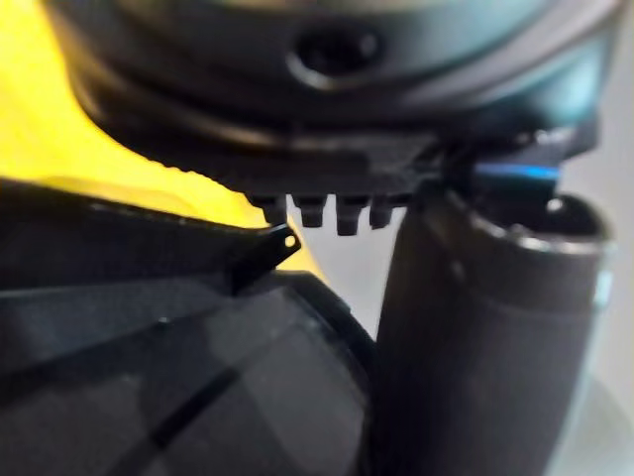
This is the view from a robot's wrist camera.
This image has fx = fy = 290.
Query: i need the depth for point (x=248, y=178)
(in inches)
Result: 2.5 inches
Query: i need the depth for point (x=87, y=328)
(in inches)
Result: 2.8 inches
Query: i need the depth for point (x=89, y=413)
(in inches)
Result: 2.4 inches
